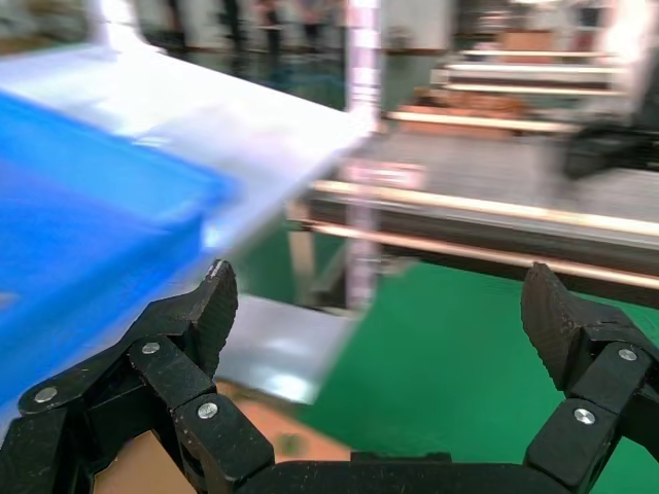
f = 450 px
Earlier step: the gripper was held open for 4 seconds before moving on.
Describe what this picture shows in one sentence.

A blurry view past the two black jaws of an open gripper shows a blue container on a pale table, a green surface and a workshop-like area in the background.

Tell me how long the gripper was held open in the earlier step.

The gripper was held open for 4 seconds.

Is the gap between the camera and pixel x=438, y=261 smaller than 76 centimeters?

No.

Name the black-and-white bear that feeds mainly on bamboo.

Giant panda

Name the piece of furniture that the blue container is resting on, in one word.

Table

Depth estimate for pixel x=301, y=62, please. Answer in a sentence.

That's 496.4 centimeters.

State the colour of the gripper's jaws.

Black

